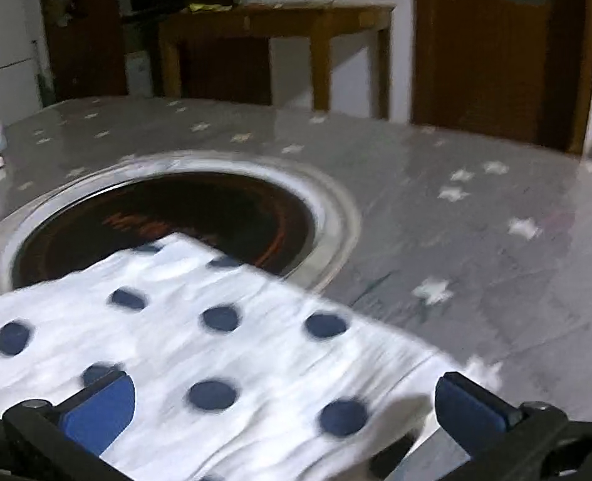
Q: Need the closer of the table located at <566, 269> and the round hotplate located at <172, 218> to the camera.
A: table
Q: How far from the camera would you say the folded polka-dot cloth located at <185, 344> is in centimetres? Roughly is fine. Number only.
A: 21
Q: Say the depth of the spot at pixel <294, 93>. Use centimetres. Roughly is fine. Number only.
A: 253
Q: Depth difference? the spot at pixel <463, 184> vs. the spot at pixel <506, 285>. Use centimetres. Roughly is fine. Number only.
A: 14
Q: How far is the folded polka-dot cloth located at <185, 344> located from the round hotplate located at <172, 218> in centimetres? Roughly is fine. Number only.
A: 20
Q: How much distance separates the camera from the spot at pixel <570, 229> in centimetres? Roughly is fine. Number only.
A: 35
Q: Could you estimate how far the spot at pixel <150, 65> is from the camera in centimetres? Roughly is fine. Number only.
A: 356
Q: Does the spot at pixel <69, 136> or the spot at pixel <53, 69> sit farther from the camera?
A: spot at pixel <53, 69>
